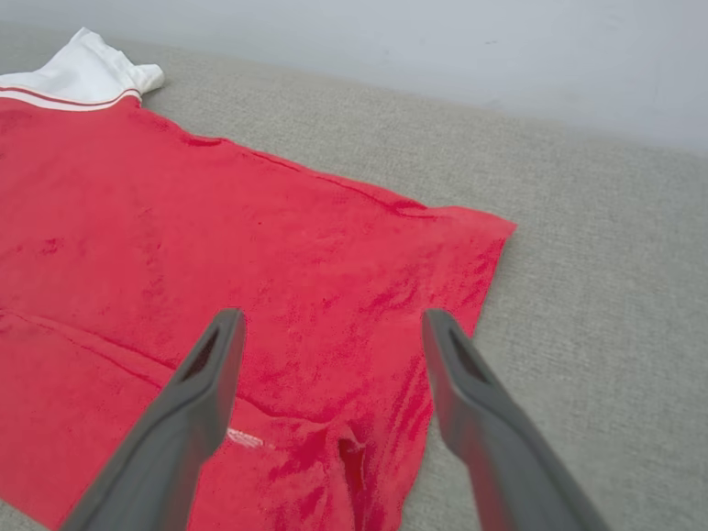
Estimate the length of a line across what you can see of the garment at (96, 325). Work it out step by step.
True size ~ 24.9 cm
Endpoints: (14, 506), (185, 131)
Size in pixels = sqrt((185 - 14)**2 + (506 - 131)**2) = 412 px
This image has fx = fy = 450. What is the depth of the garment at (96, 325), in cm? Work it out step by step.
Distance from the camera = focal length * true size / size in pixels = 450 * 24.9 / 412 = 27.2 cm
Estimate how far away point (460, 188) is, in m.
0.292
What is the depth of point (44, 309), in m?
0.247
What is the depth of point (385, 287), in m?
0.243
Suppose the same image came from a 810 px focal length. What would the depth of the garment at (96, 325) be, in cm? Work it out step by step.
Distance from the camera = focal length * true size / size in pixels = 810 * 24.9 / 412 = 49.0 cm
